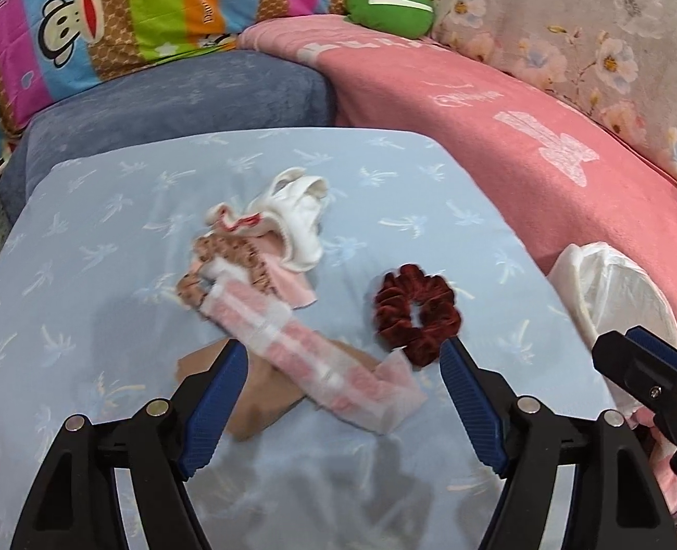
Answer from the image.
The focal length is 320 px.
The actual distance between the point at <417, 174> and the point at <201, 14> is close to 79.4 centimetres.
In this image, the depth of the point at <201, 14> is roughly 61.0 centimetres.
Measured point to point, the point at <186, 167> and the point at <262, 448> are 33.5 centimetres apart.
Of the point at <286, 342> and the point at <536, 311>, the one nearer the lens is the point at <286, 342>.
